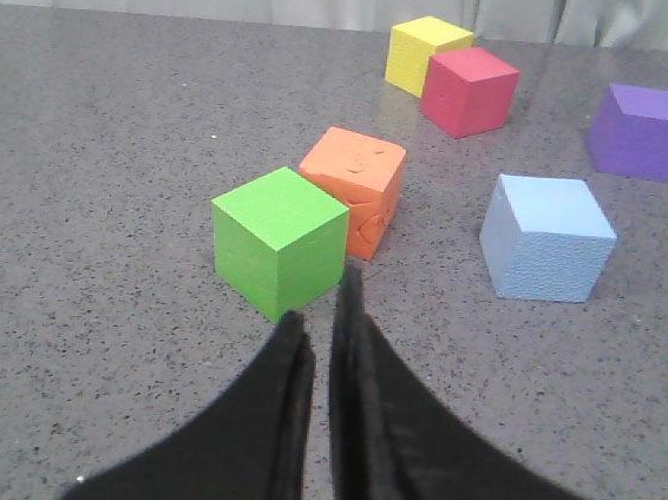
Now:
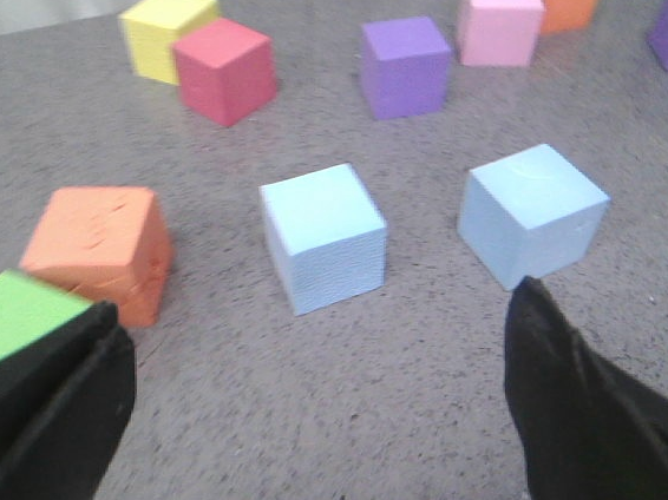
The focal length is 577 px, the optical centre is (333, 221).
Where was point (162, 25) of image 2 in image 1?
[425, 40]
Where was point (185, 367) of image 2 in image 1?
[391, 301]
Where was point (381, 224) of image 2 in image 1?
[613, 236]
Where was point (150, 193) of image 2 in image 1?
[404, 150]
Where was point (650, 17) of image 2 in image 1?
out of view
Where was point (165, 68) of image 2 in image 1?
[413, 78]
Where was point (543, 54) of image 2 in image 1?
out of view
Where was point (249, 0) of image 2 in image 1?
[491, 51]
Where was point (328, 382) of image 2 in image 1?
[519, 358]
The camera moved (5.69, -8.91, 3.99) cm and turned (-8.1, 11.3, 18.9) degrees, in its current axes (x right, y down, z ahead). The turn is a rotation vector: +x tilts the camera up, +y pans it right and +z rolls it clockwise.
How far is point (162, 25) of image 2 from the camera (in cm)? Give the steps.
In image 1: (425, 40)
Lens distortion: small
Without the rotation = (425, 40) rotated by (8.1, -11.3, -18.9) degrees = (233, -55)
Shift in y = -55 - 25 = -80 px
Pixels from centre = -55 - 221 = -276 px
Depth = (focal length * move down - pixels from centre * move ahead) / shift = (577 * (-8.91) - (-276) * 3.99) / (-80) = (-5141.07 - (-1101.24)) / (-80) = -4039.83 / (-80) = 50.5 cm
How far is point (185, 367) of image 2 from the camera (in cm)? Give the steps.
In image 1: (391, 301)
Lens distortion: small
Without the rotation = (391, 301) rotated by (8.1, -11.3, -18.9) degrees = (288, 216)
Shift in y = 216 - 367 = -151 px
Pixels from centre = 216 - 221 = -5 px
Depth = (focal length * move down - pixels from centre * move ahead) / shift = (577 * (-8.91) - (-5) * 3.99) / (-151) = (-5141.07 - (-19.95)) / (-151) = -5121.12 / (-151) = 33.9 cm
